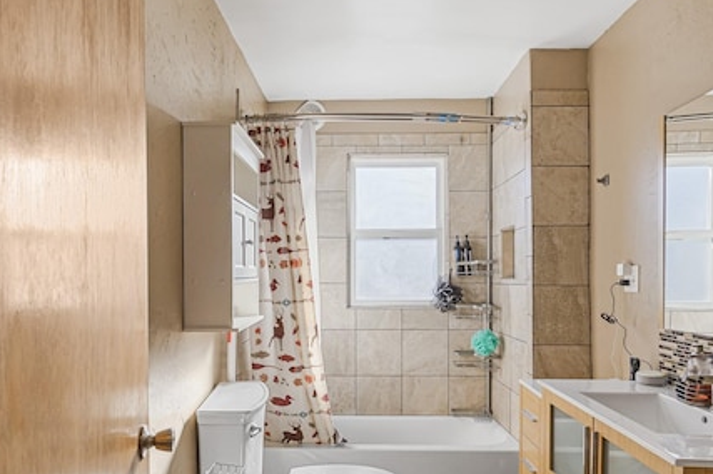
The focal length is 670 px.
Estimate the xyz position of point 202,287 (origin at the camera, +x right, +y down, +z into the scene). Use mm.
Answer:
(-539, 179, 2324)

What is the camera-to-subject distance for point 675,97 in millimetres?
2624

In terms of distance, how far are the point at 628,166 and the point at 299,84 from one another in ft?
6.54

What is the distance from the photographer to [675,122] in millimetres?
2576

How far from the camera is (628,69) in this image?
306cm

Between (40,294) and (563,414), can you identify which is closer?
(40,294)

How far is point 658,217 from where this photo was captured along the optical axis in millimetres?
2681

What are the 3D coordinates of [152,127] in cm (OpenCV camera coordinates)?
(-60, -32, 199)

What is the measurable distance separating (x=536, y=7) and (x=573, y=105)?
2.28 ft

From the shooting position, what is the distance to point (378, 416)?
4.35 meters

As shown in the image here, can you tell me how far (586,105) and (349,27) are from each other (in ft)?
4.21

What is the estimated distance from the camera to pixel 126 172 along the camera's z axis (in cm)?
101

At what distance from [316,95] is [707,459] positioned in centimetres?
336

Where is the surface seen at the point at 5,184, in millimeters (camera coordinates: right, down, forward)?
(-346, -52, 649)

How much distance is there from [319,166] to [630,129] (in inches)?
81.4

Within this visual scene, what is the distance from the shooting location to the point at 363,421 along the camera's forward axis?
14.0 ft

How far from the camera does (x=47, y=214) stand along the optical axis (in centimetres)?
73

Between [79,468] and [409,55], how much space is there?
314cm

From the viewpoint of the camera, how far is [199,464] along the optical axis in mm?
2448

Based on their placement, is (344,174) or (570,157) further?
(344,174)

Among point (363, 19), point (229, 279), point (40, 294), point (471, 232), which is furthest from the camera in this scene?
point (471, 232)

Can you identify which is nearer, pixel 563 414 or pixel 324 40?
pixel 563 414

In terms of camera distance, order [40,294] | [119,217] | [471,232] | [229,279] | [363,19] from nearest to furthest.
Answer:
[40,294] → [119,217] → [229,279] → [363,19] → [471,232]
